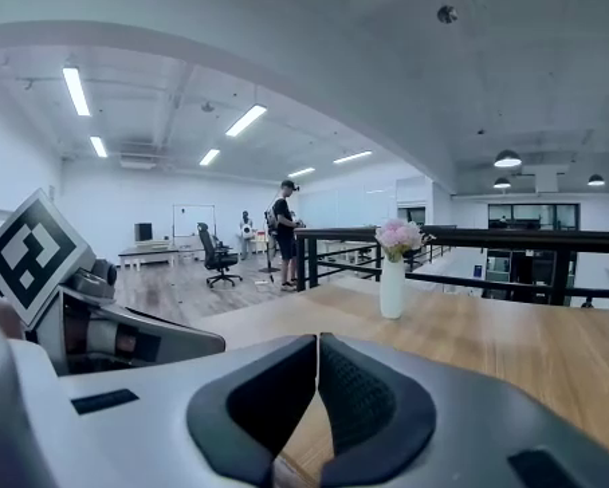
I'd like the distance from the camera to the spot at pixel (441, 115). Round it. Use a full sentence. Measured from the camera, the spot at pixel (441, 115) is 291 cm away.
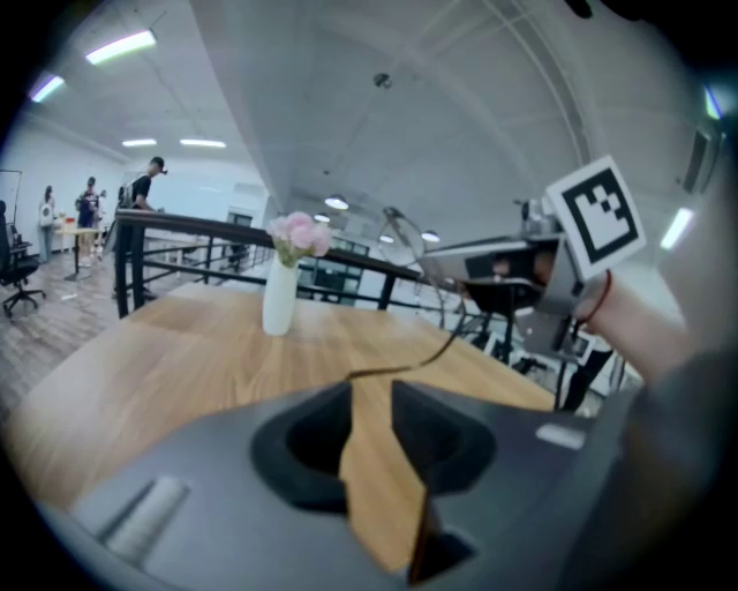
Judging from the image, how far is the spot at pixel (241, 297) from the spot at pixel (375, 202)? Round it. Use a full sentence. The estimated distance from the spot at pixel (375, 202) to the spot at pixel (241, 297) is 546 cm.
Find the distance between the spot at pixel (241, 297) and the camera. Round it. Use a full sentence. The camera sees the spot at pixel (241, 297) at a depth of 56 cm.
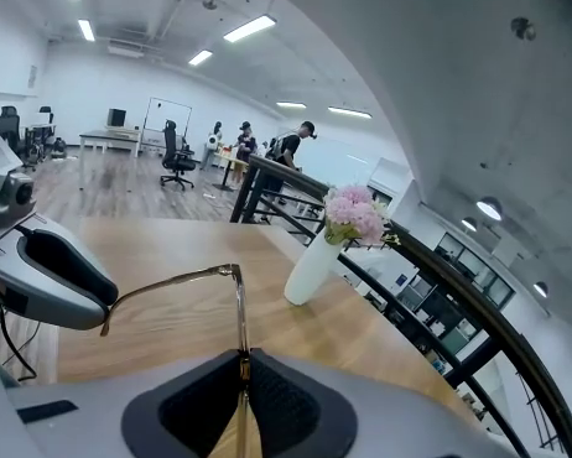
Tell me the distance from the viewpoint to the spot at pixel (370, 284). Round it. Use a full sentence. The depth at the spot at pixel (370, 284) is 76 cm.
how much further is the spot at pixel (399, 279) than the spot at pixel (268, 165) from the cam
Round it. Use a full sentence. The spot at pixel (399, 279) sits deeper in the scene than the spot at pixel (268, 165), by 402 cm.
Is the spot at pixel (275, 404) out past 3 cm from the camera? yep
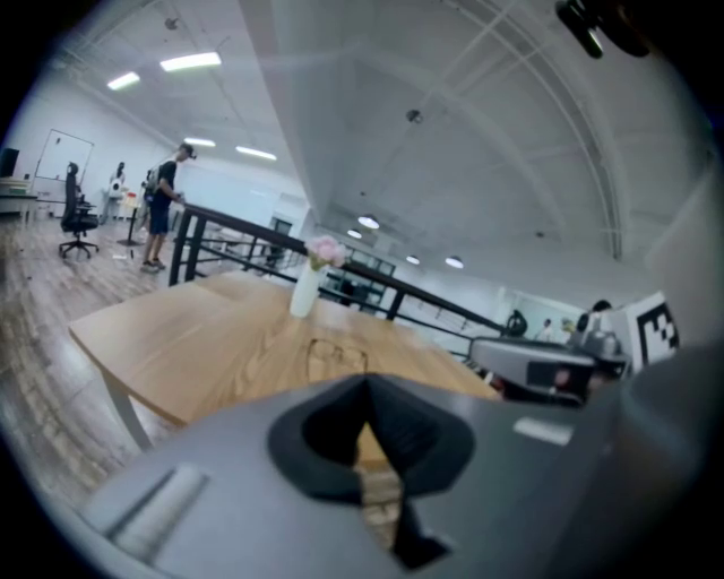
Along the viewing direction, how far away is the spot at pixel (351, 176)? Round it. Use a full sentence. Looking through the camera, the spot at pixel (351, 176) is about 391 cm away.
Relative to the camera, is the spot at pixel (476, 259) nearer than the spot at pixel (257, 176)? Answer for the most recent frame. nope
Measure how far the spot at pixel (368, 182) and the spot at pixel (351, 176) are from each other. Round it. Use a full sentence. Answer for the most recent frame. The segment joining the spot at pixel (368, 182) and the spot at pixel (351, 176) has a length of 46 cm.
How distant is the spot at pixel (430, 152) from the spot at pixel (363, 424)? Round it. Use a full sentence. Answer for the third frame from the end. The distance of the spot at pixel (363, 424) from the spot at pixel (430, 152) is about 414 cm.
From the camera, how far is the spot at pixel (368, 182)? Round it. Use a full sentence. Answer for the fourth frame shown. In camera coordinates, the spot at pixel (368, 182) has a depth of 396 cm.
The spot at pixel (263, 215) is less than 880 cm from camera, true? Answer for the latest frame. yep
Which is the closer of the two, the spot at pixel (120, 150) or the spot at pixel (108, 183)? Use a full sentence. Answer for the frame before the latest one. Looking at the spot at pixel (120, 150) and the spot at pixel (108, 183), the camera sits closer to the spot at pixel (108, 183).
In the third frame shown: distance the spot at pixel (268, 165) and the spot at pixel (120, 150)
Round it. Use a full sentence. The Euclidean distance from the spot at pixel (268, 165) to the spot at pixel (120, 150) measures 585 cm.
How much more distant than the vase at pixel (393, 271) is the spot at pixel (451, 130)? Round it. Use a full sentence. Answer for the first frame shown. The depth of the spot at pixel (451, 130) exceeds that of the vase at pixel (393, 271) by 272 cm.
